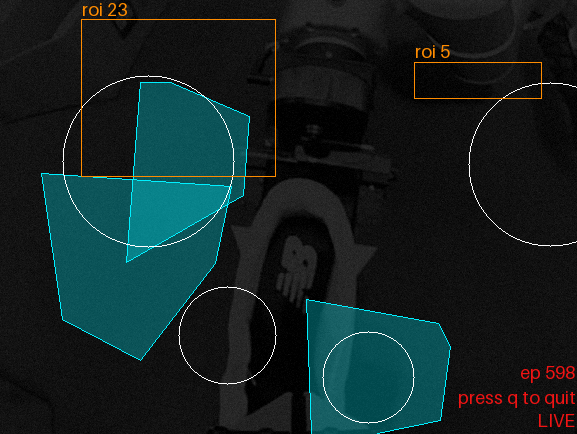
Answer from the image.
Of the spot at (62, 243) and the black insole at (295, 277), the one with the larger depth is the spot at (62, 243).
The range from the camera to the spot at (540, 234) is 29.7 centimetres.
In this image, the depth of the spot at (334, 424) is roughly 8.7 centimetres.
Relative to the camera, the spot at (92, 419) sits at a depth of 26.9 centimetres.
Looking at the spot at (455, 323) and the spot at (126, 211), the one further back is the spot at (126, 211).
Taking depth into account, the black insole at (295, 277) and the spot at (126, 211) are 21.1 centimetres apart.
